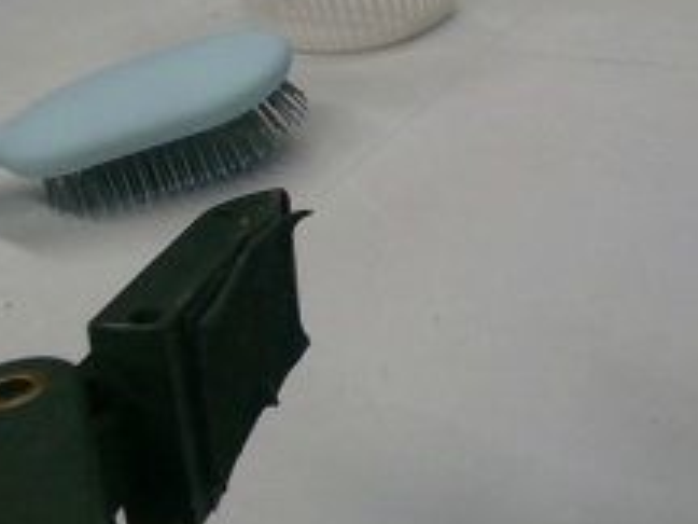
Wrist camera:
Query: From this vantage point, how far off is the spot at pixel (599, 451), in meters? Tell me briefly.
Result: Roughly 0.158 meters.
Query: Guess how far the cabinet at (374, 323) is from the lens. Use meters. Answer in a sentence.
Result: I can't answer that: there isn't a cabinet in the photo.
